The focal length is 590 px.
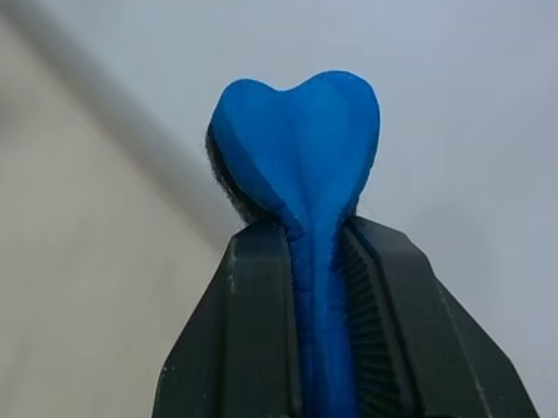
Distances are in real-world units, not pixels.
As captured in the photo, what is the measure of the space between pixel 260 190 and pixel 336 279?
0.063 feet

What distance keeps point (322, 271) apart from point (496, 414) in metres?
0.033

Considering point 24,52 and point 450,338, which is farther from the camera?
point 24,52

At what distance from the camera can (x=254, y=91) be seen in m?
0.110

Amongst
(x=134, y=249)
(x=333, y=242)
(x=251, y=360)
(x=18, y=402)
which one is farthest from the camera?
(x=134, y=249)

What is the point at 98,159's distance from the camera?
212 millimetres

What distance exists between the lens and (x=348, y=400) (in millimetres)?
84

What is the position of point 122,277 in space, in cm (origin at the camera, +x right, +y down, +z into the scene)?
(-5.0, 2.2, 18.7)

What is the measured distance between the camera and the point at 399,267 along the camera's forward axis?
0.076 meters

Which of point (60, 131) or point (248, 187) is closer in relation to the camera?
point (248, 187)

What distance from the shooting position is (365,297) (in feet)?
0.253

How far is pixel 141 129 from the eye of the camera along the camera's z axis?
207mm

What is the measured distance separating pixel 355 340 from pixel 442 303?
15mm

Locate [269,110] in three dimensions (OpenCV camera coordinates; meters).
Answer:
(-0.002, -0.018, 0.107)

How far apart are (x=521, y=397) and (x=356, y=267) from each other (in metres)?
0.025

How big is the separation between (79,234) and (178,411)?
0.459 feet

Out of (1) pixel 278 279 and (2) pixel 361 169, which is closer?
(1) pixel 278 279

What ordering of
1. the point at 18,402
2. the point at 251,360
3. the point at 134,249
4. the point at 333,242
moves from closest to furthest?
1. the point at 251,360
2. the point at 333,242
3. the point at 18,402
4. the point at 134,249

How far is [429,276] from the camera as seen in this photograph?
76 millimetres

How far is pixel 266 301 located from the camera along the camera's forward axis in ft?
0.231

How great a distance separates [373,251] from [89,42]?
16.6 centimetres

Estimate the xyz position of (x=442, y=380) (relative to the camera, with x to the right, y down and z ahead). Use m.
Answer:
(0.018, 0.018, 0.065)

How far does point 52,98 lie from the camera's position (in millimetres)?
222
